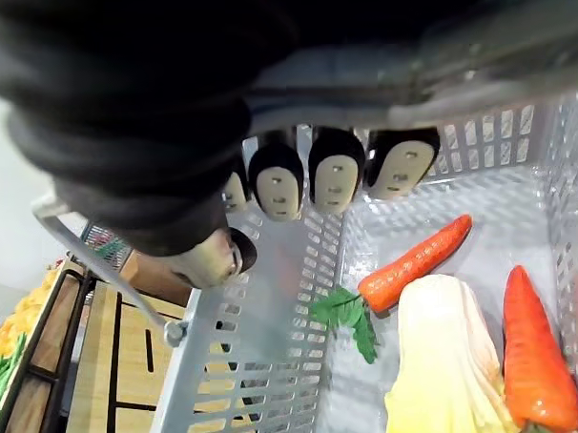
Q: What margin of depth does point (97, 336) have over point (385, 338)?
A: 15.8 in
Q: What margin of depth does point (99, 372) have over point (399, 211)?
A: 9.9 in
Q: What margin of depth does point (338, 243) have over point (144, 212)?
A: 10.2 in
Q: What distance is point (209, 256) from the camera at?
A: 3.4 in
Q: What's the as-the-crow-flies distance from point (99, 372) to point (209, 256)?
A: 26.7 in
